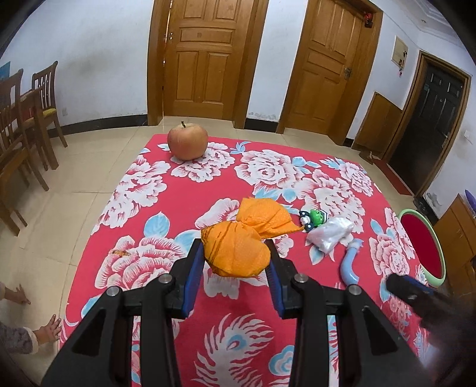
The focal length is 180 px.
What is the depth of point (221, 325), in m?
0.136
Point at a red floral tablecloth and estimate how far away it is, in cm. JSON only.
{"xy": [149, 190], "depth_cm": 24.4}
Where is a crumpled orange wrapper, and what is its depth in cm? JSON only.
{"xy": [238, 247], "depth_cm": 9.6}
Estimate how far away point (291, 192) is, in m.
0.288
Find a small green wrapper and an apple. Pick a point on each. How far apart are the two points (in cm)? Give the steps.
Small green wrapper: at (314, 217), depth ≈ 23.1 cm
Apple: at (187, 141), depth ≈ 27.6 cm
Offset across the image ≈ 21.6 cm
Depth offset = 27.6 - 23.1 = 4.5 cm
Distance = √(offset across the image² + depth offset²) = √(21.6² + 4.5²) = 22.1 cm
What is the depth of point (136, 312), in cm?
6.1
